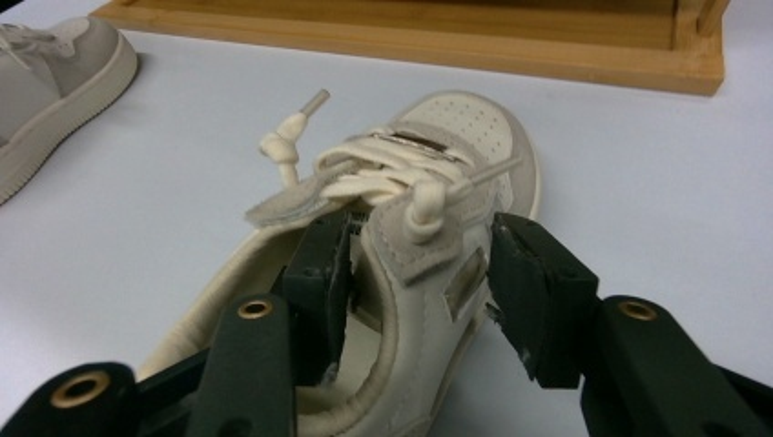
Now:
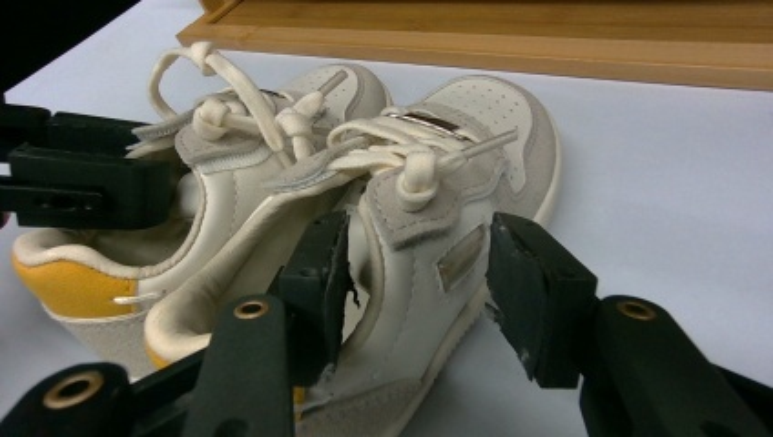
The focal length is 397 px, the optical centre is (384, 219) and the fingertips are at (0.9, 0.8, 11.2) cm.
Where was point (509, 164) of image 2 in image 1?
[302, 135]
